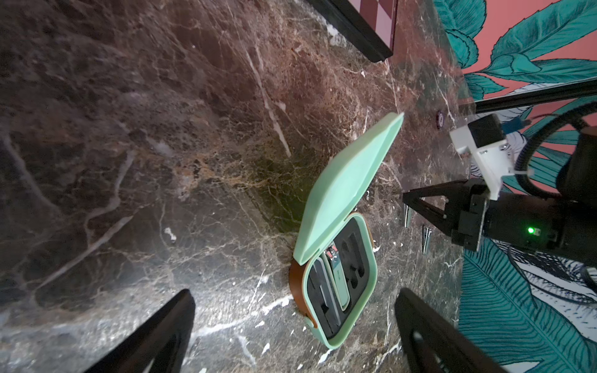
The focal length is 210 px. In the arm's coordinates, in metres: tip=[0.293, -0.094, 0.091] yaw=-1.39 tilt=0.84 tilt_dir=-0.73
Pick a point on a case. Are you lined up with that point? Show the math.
Case: at (322, 283)
Spot straight below the gripper: (224, 255)
Error right in the image ~ 0.087 m
Error up in the image ~ -0.039 m
Image right, in the arm's axes = (cos(yaw), sin(yaw)) = (cos(-1.39), sin(-1.39)) = (0.180, -0.984)
Image up, in the arm's axes = (-sin(yaw), cos(yaw)) = (0.984, 0.180)
Move = error right * image right + error up * image up = 0.087 * (0.180, -0.984) + (-0.039) * (0.984, 0.180) = (-0.023, -0.093) m
Target = tip + move = (0.293, -0.094) + (-0.023, -0.093) = (0.270, -0.187) m
Length of the move = sqrt((-0.023)**2 + (-0.093)**2) = 0.096 m
Lined up (within 0.02 m)? 0.096 >= 0.02, so no
